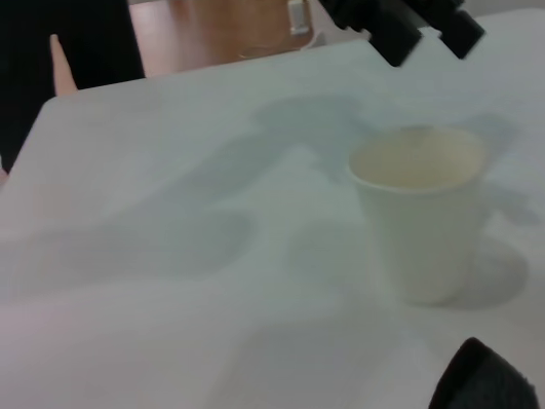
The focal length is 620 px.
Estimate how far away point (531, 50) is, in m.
0.644
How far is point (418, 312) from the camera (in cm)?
34.6
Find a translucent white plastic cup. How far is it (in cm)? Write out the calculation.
Pixel: (418, 175)
Opposite edges: (417, 126), (417, 303)
Apparent span = 303 - 126 = 177 px
Real span ≈ 10.0 cm
Distance = focal length * real span / apparent span = 620 * 10.0 / 177 = 35.0 cm
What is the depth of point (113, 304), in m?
0.379
